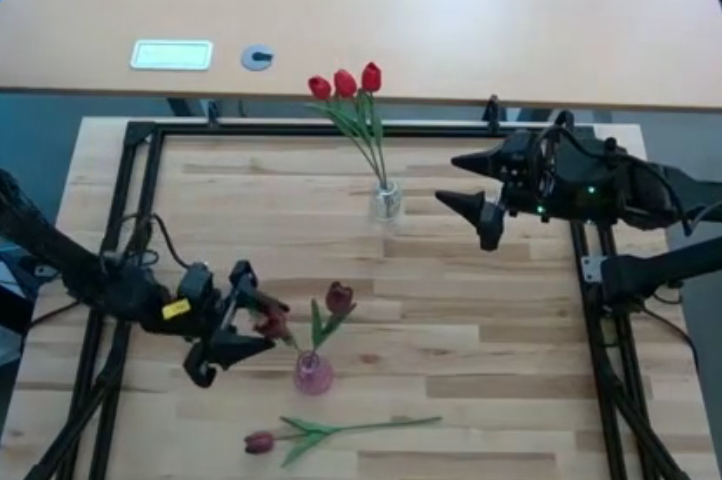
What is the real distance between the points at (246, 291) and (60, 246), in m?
0.253
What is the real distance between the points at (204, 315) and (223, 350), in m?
0.053
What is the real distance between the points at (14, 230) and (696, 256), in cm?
94.7
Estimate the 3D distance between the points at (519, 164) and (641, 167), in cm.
14.6
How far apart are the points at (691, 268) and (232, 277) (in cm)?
67.4
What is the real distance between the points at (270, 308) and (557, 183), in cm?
40.5
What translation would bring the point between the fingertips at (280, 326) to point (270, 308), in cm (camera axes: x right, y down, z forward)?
-1.8, -1.8, 2.8
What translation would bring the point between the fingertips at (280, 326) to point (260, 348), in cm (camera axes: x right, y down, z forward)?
-2.5, 2.6, -1.6
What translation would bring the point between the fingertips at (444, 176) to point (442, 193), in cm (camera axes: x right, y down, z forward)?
-0.8, 2.5, -3.1
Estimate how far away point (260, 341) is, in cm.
70.3
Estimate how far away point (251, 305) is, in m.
0.769
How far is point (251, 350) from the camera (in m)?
0.711
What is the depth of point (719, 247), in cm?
79.5
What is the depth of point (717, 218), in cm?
66.4
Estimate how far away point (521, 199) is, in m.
0.693
